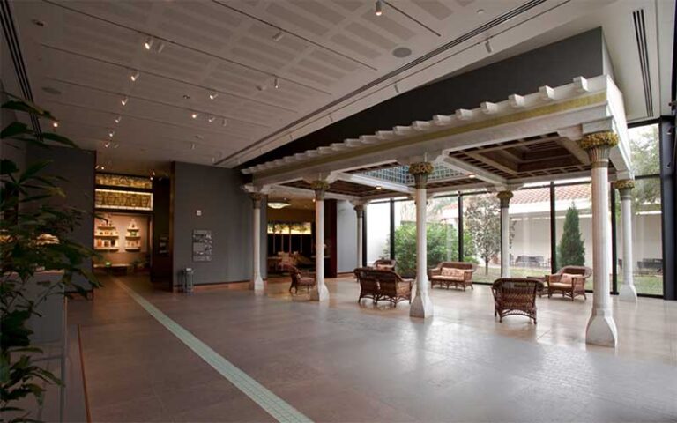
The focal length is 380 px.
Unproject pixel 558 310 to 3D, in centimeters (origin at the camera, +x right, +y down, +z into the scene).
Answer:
(498, 224, 859)

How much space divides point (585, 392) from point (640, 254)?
9076mm

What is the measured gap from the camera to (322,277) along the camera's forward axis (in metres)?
10.1

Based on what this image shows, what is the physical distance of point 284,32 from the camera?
4668 millimetres

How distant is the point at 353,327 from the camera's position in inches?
266

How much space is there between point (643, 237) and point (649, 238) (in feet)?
0.39

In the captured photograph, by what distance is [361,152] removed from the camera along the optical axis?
8969 millimetres

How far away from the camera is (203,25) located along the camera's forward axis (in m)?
4.51

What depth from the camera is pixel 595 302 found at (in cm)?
579

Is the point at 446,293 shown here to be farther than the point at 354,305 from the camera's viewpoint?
Yes

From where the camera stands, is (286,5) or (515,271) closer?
(286,5)

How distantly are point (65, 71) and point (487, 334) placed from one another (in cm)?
767

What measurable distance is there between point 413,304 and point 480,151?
11.7 feet

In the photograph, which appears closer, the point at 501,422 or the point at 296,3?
the point at 501,422

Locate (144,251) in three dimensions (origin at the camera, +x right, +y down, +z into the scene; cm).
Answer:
(-973, 201, 1898)

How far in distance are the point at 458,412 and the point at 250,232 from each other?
1076cm

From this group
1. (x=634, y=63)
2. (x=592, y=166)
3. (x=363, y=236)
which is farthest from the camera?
(x=363, y=236)

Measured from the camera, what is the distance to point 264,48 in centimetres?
508

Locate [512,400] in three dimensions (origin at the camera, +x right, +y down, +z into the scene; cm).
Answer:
(168, 183, 367)

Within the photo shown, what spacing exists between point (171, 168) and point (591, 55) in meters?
11.1

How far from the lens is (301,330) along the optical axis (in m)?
6.46

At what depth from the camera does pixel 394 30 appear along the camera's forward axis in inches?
185

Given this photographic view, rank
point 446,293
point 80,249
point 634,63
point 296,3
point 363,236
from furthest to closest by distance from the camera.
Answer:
point 363,236, point 446,293, point 634,63, point 296,3, point 80,249
